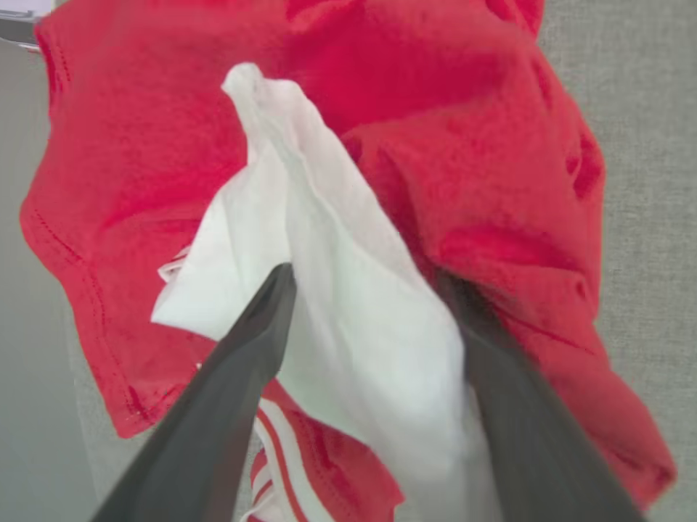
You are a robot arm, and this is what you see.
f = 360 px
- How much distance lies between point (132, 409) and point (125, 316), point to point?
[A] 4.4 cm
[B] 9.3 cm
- A
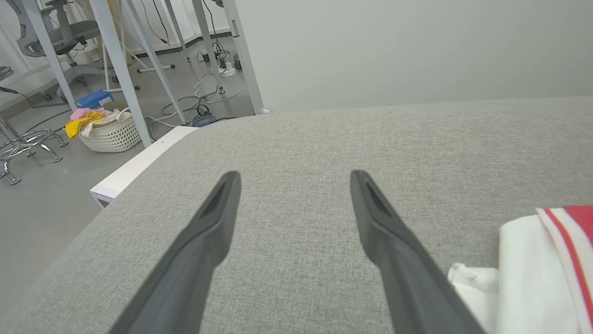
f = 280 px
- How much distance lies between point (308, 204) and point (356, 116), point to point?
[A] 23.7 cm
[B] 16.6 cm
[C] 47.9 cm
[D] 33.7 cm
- B
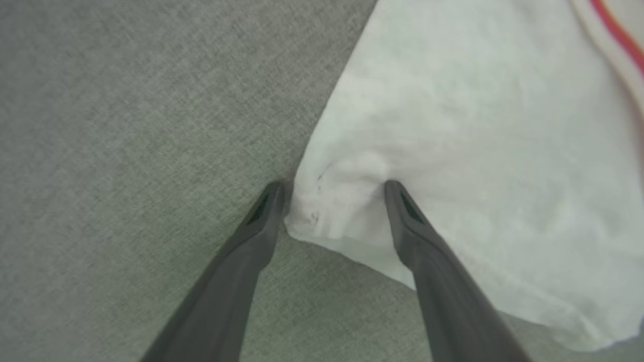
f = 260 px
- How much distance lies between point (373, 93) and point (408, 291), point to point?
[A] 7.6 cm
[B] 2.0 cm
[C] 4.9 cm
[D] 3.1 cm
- A
